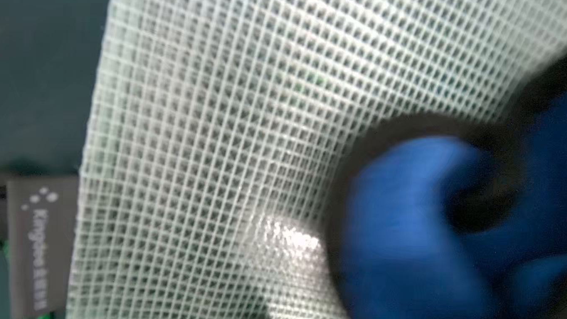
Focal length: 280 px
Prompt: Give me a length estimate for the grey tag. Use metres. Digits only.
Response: 0.035

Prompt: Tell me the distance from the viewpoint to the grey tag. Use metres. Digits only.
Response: 0.069

